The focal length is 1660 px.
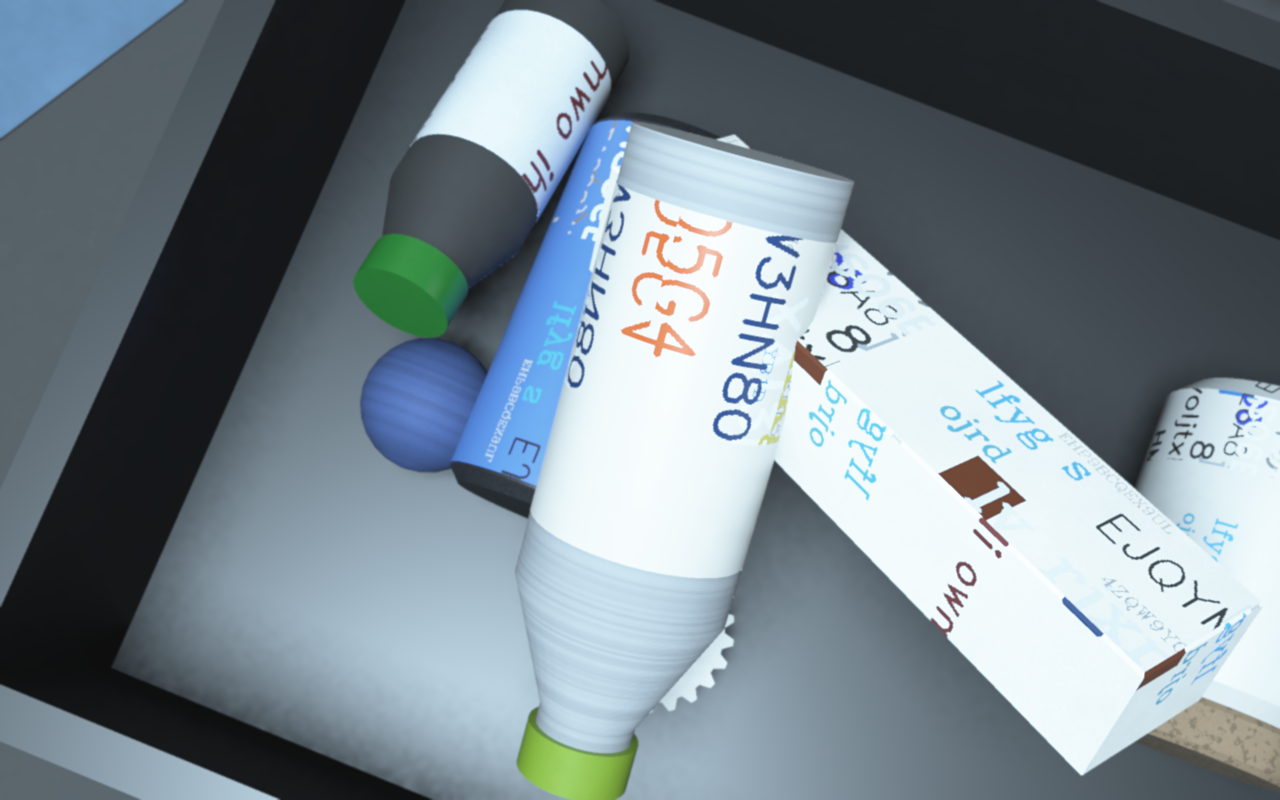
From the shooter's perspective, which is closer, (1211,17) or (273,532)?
(1211,17)

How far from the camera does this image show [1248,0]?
576 millimetres

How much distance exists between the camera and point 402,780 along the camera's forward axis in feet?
1.74

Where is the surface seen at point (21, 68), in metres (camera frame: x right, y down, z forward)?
(-0.454, -0.243, 1.220)

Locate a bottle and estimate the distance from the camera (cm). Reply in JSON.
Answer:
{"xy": [490, 157], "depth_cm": 47.6}

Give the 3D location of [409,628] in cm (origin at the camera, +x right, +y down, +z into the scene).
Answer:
(-7.5, 7.4, 53.8)

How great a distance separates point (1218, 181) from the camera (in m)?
0.53

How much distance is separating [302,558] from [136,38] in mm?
189

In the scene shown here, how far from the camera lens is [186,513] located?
1.782ft

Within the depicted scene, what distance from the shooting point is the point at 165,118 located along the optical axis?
566 millimetres

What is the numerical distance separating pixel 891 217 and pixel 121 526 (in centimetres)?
26.7

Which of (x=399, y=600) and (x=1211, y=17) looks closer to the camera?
(x=1211, y=17)

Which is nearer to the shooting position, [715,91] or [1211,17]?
[1211,17]

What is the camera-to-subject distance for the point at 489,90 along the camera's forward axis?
48.7 cm

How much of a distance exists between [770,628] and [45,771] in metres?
0.24

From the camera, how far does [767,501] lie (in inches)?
21.48

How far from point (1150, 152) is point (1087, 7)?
0.09m

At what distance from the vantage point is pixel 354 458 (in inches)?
21.51
